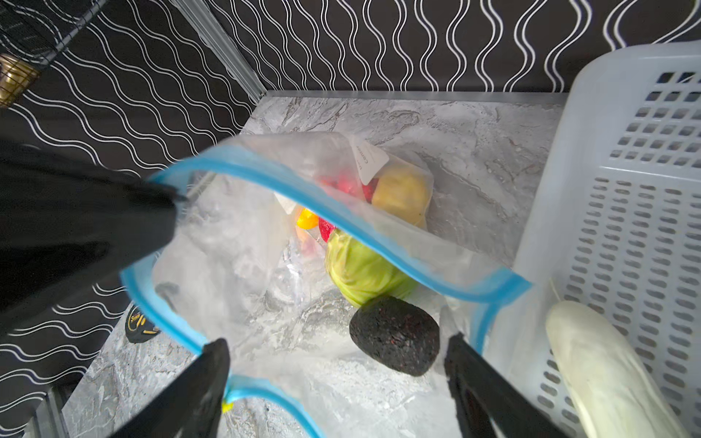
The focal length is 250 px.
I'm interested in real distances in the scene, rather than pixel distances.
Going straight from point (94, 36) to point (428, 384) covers 68.9 centimetres.
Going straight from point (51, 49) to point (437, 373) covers 67.4 centimetres.
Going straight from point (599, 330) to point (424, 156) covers 24.4 centimetres.
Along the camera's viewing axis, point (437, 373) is 24.4 centimetres out.
